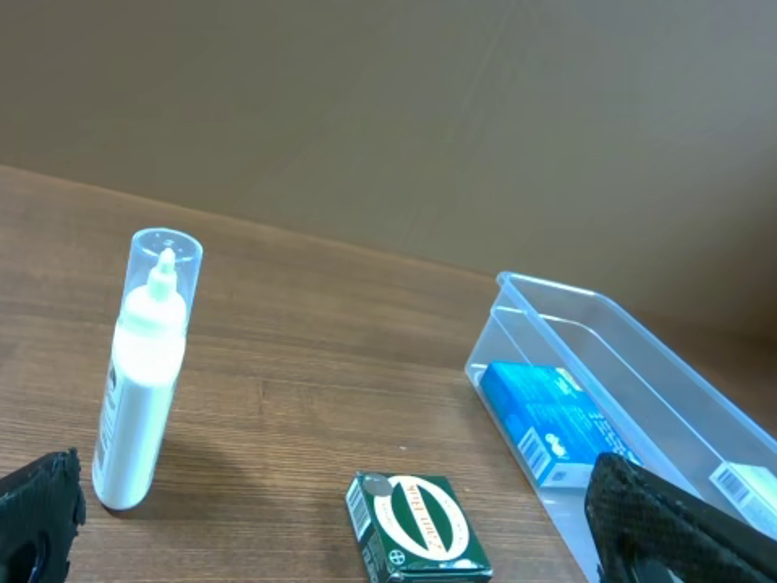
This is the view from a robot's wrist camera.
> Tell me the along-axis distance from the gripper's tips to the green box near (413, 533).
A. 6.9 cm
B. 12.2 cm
B
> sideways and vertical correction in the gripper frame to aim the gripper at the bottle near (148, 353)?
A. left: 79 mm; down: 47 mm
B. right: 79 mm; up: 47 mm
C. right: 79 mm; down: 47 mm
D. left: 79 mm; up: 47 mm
A
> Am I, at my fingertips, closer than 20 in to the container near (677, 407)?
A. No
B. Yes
B
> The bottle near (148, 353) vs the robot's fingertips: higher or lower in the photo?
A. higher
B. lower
A
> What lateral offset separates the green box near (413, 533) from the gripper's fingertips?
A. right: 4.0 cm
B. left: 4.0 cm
A
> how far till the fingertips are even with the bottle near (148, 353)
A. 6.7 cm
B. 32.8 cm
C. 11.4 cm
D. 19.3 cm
C
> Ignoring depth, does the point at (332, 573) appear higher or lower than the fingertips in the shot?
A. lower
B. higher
A
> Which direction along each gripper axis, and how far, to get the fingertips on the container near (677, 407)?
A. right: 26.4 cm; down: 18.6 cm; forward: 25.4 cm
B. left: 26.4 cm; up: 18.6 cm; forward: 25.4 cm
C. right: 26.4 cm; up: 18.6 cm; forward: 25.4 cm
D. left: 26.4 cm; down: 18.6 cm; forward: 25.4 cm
A
